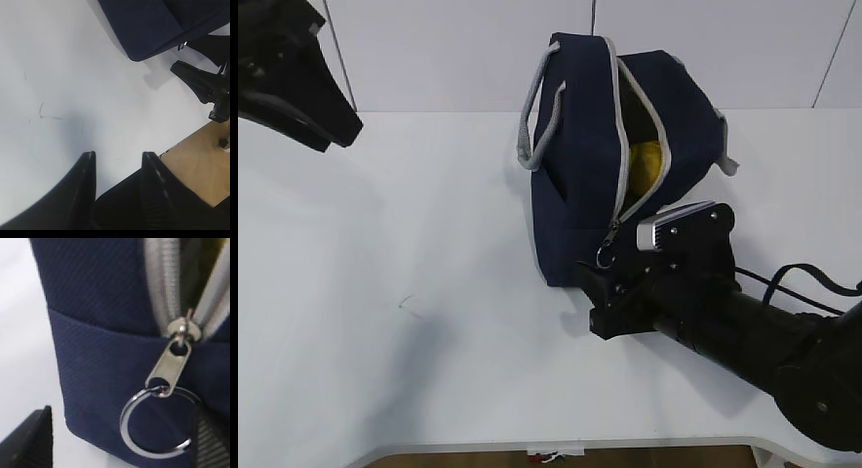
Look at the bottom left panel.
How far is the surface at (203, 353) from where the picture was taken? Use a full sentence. From where the picture was taken, the surface at (203, 353) is about 99 mm away.
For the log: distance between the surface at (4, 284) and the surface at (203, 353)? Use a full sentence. The distance from the surface at (4, 284) to the surface at (203, 353) is 296 mm.
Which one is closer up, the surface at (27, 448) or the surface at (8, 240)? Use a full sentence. The nearer to the camera, of the surface at (27, 448) and the surface at (8, 240), is the surface at (27, 448).
